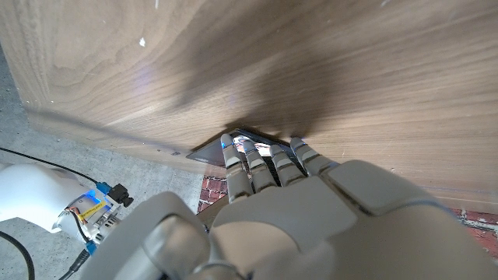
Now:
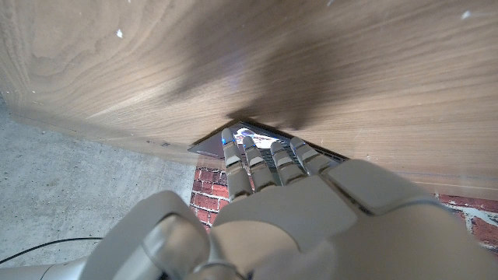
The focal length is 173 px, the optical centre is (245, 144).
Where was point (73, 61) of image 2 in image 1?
[93, 71]
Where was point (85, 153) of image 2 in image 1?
[96, 161]
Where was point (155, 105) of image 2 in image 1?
[169, 115]
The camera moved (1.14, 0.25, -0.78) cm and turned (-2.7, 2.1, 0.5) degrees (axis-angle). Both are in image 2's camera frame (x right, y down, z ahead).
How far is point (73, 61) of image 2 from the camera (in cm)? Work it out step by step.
Same point in image 1: (93, 71)
Lens distortion: small, but non-square pixels can throw off triangulation
Depth ≈ 15.1 cm
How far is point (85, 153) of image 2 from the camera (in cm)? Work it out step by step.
Same point in image 1: (96, 161)
Lens distortion: small
Corrected for the turn = (96, 161) rotated by (2.7, -2.1, -0.5) degrees = (85, 155)
Shift in y = 155 - 153 = 2 px, too small to triangulate
Depth ≈ 78.6 cm
